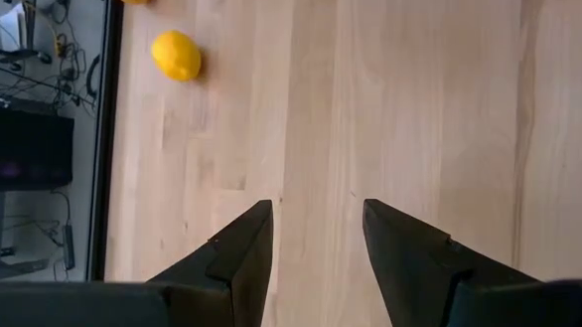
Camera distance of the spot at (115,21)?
About 47.4 centimetres from the camera.
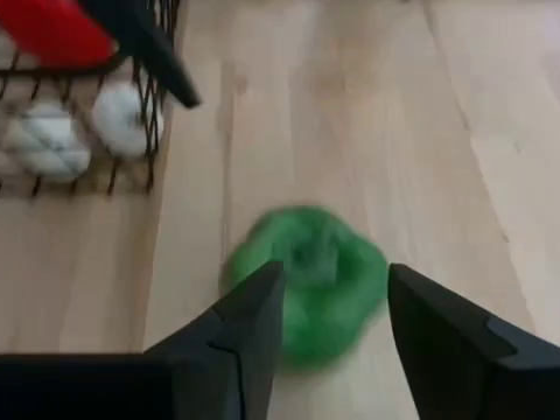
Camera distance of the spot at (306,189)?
About 26.9 centimetres from the camera.
